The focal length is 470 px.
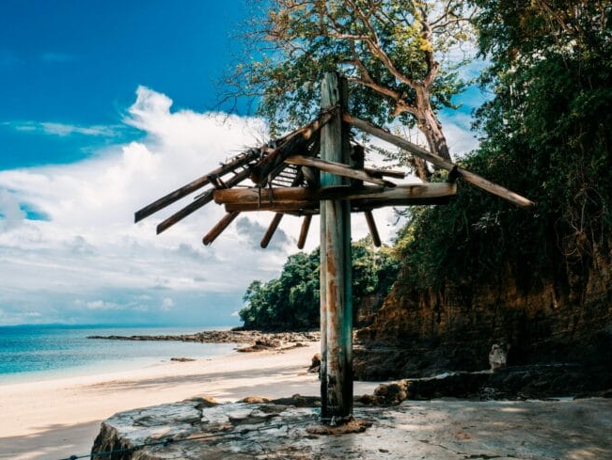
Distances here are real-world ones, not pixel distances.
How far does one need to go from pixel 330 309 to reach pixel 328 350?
390mm

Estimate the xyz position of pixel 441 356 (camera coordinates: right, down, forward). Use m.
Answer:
(3.33, 3.12, 11.42)

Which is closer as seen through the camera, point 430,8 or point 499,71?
point 499,71

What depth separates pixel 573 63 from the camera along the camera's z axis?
8259 millimetres

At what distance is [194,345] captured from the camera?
171 ft

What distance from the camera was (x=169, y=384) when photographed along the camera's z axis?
14579 mm

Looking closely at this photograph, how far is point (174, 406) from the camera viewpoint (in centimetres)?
572

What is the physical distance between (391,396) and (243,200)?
151 inches

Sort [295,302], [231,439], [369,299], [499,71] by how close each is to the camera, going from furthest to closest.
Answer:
[295,302]
[369,299]
[499,71]
[231,439]

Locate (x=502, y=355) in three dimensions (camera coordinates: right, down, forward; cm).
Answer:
(418, 266, 982)

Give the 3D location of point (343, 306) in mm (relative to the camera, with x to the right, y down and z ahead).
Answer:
(360, 725, 4469)

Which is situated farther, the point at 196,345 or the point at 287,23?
the point at 196,345

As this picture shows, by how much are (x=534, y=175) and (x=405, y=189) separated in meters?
6.23

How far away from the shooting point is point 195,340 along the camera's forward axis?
206 feet

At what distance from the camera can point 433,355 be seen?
11.6 metres

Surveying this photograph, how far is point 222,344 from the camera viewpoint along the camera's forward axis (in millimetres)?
48406

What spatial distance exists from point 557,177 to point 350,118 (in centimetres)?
576

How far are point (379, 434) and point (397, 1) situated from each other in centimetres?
1378

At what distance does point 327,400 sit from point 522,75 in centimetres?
774

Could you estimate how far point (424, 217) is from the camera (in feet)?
41.8

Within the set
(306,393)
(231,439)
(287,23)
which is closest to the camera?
(231,439)

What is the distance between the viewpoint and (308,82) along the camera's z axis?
1528 centimetres

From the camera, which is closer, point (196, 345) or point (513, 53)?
point (513, 53)
